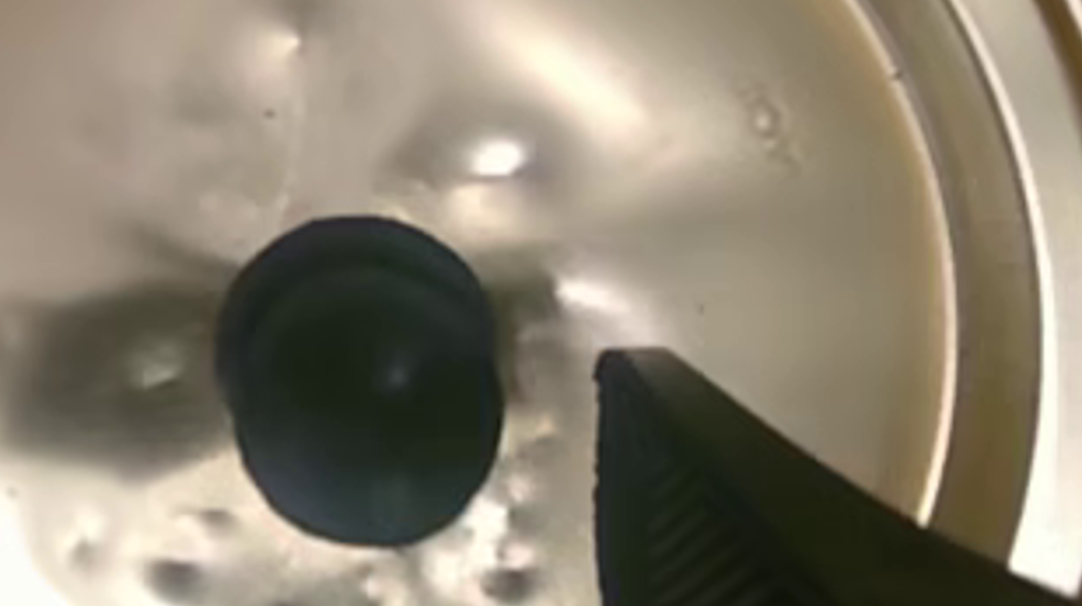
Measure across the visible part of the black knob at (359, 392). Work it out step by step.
Physical size ≈ 3.1 cm
Opposite edges: (342, 217), (375, 545)
Size in the image = sqrt((375 - 342)^2 + (545 - 217)^2) = 330 px
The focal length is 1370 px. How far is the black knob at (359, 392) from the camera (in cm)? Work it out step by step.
Distance = focal length * physical size / size in the image = 1370 * 3.1 / 330 = 12.9 cm
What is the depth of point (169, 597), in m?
0.14
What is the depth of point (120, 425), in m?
0.14
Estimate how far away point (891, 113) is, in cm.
14.7
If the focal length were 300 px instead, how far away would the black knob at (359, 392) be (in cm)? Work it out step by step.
Distance = focal length * physical size / size in the image = 300 * 3.1 / 330 = 2.8 cm
